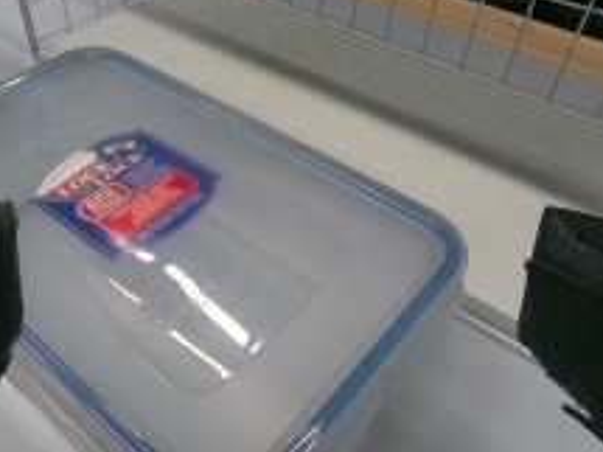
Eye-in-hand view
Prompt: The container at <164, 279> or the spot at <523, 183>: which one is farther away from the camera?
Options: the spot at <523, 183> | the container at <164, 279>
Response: the spot at <523, 183>

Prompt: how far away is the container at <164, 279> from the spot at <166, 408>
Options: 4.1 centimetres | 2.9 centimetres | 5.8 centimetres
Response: 4.1 centimetres

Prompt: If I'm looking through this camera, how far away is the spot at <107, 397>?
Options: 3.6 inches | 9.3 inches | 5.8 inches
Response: 5.8 inches

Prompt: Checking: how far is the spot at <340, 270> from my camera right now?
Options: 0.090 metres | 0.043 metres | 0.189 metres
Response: 0.189 metres

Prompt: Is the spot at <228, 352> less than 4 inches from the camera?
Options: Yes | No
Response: No

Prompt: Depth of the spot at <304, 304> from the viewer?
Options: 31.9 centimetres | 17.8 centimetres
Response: 17.8 centimetres

